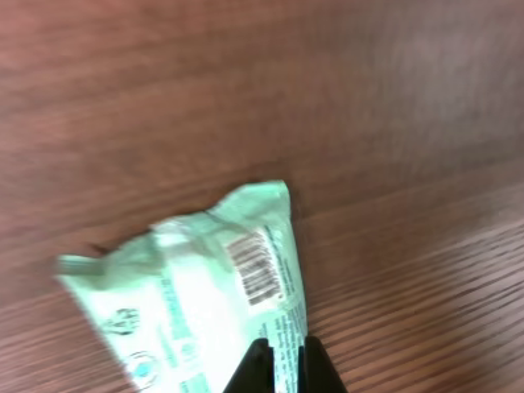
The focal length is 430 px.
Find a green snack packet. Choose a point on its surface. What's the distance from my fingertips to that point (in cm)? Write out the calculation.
Where the fingertips would meet: pixel (284, 360), depth: about 9.5 cm
Green snack packet: pixel (192, 293), depth: about 15.1 cm
Ahead = object depth - fingertip depth = 15.1 - 9.5 = 5.6 cm
Right of the fingertips: about -3.3 cm
Down from the fingertips: about -0.4 cm
Distance = sqrt(ahead^2 + right^2 + down^2) = sqrt(5.6^2 + (-3.3)^2 + (-0.4)^2) = 6.5 cm
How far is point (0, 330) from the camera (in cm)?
15.8
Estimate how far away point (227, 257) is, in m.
0.155
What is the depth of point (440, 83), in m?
0.183
